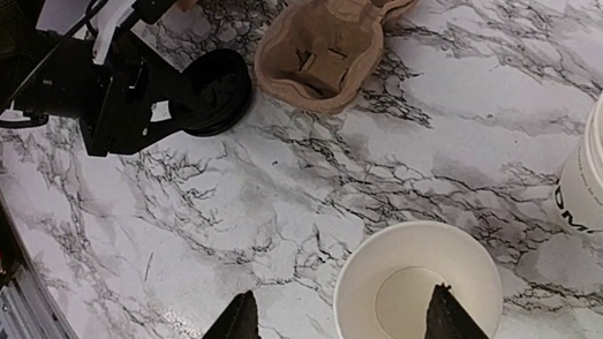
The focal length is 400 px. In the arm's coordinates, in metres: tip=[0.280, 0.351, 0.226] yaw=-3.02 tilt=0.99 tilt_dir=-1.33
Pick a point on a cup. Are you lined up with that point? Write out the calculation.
Cup: at (416, 316)
Where the gripper would land if it went straight down: (388, 317)
Error right in the picture ≈ 0.021 m
Error up in the picture ≈ -0.002 m
Picture right, in the arm's axes = (cos(yaw), sin(yaw)) = (cos(-3.02), sin(-3.02)) = (-0.993, -0.121)
Picture up, in the arm's axes = (-sin(yaw), cos(yaw)) = (0.121, -0.993)
Move = error right × picture right + error up × picture up = 0.021 × (-0.993, -0.121) + (-0.002) × (0.121, -0.993) = (-0.021, -0.001) m
Goal = tip + move = (0.280, 0.351) + (-0.021, -0.001) = (0.259, 0.350) m
Length of the move = √((-0.021)² + (-0.001)²) = 0.021 m
Lined up (within 0.02 m)? 0.021 ≥ 0.02, so no
